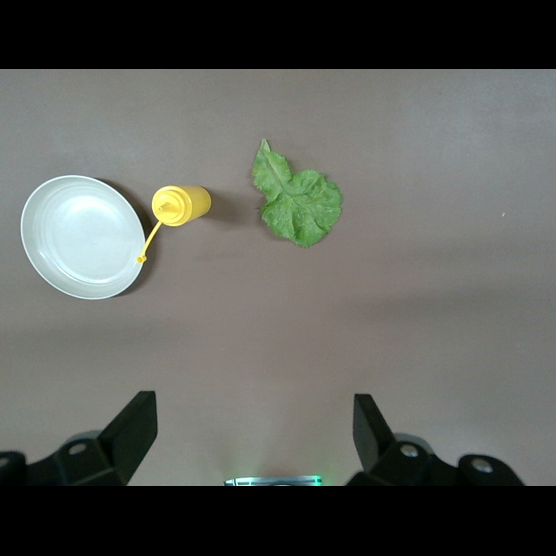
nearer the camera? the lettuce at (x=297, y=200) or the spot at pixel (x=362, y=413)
spot at pixel (x=362, y=413)
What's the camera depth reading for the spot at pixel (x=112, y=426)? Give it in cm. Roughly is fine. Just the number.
12
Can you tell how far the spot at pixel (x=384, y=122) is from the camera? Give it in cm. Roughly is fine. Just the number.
49
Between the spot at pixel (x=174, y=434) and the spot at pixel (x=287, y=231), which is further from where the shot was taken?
spot at pixel (x=174, y=434)
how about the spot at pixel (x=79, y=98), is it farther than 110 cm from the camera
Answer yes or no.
No
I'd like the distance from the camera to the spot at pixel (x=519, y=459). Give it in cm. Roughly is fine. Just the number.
64
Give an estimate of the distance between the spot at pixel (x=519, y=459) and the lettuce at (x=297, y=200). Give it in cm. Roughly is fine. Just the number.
65
